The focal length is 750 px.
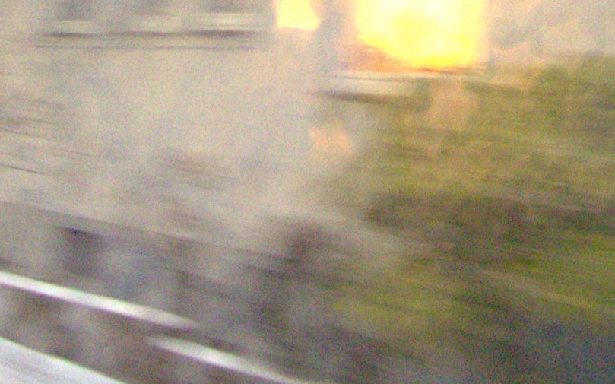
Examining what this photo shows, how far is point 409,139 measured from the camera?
11.0ft

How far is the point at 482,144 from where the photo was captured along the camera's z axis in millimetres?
3161

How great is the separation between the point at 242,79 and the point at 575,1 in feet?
8.64

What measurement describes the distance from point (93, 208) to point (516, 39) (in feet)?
13.5

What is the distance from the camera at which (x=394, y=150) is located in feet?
11.3

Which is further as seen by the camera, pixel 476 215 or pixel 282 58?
pixel 282 58

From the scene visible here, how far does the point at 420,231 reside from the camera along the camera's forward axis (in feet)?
12.3

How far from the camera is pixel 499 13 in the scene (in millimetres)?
5164

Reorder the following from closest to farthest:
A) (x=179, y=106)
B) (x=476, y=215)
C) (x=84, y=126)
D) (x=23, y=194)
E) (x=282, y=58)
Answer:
(x=476, y=215)
(x=282, y=58)
(x=179, y=106)
(x=84, y=126)
(x=23, y=194)

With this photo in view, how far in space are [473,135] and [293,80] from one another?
296cm

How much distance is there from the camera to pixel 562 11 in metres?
4.95

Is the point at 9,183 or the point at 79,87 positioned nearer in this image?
the point at 79,87

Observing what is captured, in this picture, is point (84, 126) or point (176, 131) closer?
point (176, 131)

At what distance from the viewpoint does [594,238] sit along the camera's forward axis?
11.4 feet

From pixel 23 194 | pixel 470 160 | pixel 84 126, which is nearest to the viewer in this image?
pixel 470 160

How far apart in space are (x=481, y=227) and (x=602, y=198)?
0.77 meters

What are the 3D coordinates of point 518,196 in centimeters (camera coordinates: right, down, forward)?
(84, 1, 313)

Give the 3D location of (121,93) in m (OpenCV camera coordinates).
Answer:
(-1.76, -0.89, 6.91)

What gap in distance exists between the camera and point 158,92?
6.72m

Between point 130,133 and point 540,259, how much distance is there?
4.40 metres

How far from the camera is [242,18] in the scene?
20.5 ft

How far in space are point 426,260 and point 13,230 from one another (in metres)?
5.41

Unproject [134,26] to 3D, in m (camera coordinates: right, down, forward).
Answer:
(-1.61, -1.48, 6.77)
